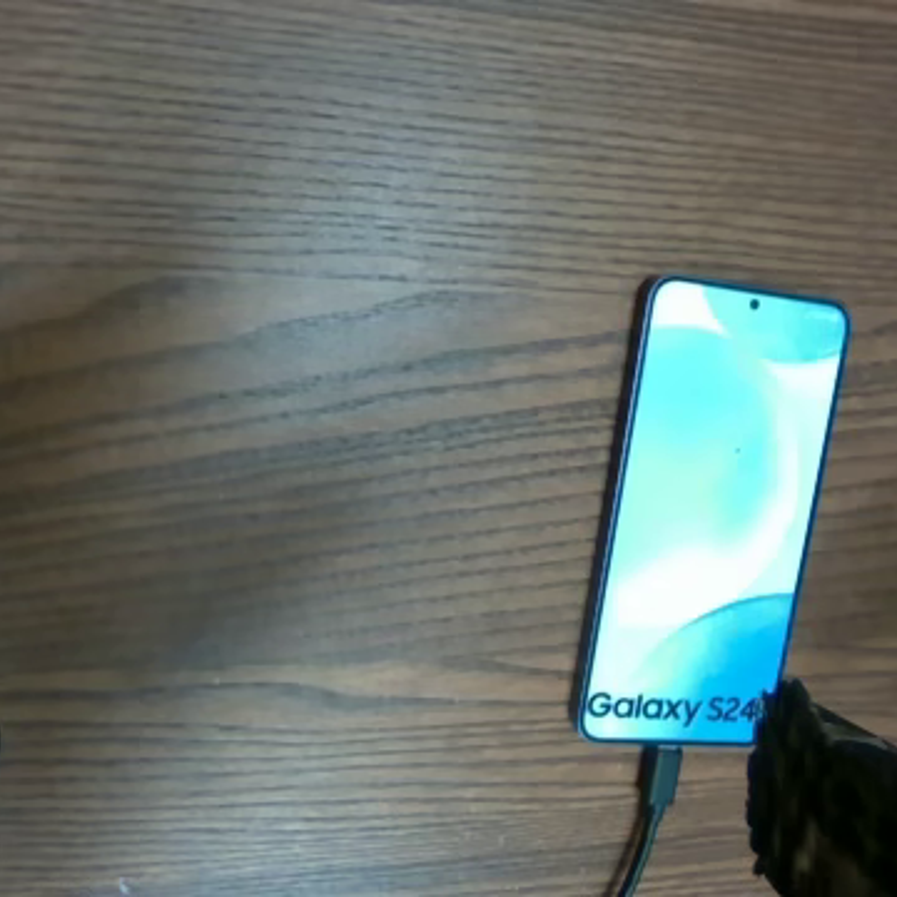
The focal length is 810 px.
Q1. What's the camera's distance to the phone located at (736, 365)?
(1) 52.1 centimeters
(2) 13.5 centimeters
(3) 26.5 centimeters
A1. (3)

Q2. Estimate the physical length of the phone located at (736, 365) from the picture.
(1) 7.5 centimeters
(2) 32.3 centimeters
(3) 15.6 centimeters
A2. (3)

